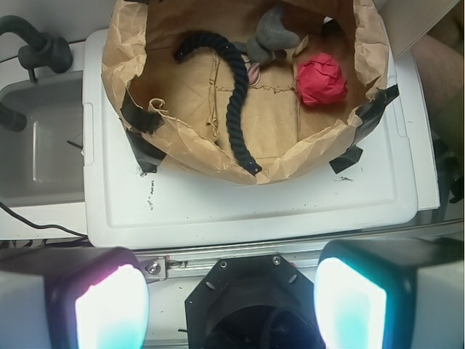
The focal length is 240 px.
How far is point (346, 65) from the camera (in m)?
0.282
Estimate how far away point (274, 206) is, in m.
0.286
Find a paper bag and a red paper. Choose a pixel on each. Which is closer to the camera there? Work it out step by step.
Paper bag: pixel (187, 110), depth ≈ 29.6 cm
Red paper: pixel (322, 83), depth ≈ 25.2 cm
Comparison: 25.2 < 29.6
Closer to the camera: red paper
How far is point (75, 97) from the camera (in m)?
0.365
